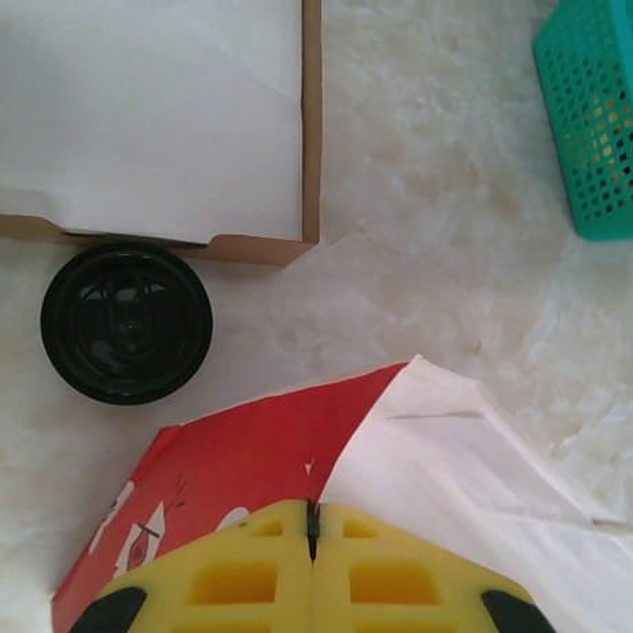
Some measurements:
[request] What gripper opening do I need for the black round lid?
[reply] Something like 8.9 cm.
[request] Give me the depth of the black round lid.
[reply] Around 30.8 cm.
